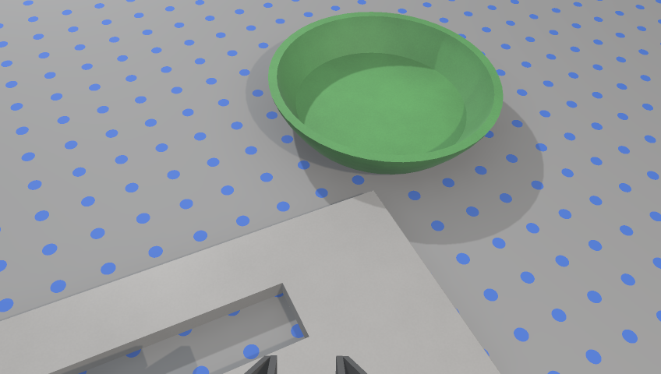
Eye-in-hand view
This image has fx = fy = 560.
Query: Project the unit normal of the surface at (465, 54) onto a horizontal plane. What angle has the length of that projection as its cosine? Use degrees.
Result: 22°
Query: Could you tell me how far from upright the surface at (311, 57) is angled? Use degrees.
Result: 32°
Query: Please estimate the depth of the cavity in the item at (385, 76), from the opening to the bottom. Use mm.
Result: 20 millimetres
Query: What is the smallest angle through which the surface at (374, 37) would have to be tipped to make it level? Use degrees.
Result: 60°
